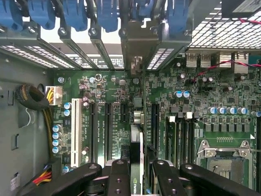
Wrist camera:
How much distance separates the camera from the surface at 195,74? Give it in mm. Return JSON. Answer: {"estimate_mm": 214}
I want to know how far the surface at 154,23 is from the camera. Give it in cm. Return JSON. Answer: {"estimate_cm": 10.4}
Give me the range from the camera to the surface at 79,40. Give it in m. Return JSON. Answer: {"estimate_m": 0.113}
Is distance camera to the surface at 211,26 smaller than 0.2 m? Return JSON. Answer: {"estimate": true}
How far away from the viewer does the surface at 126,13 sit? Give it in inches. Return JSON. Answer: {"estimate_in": 4.0}
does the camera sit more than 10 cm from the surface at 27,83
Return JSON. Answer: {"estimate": true}
